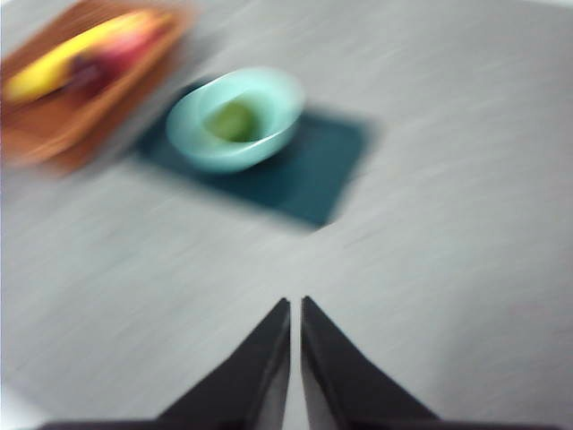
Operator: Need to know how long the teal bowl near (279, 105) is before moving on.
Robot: approximately 0.183 meters
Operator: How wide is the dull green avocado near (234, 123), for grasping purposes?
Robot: approximately 0.050 meters
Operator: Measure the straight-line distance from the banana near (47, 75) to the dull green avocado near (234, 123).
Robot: approximately 0.276 meters
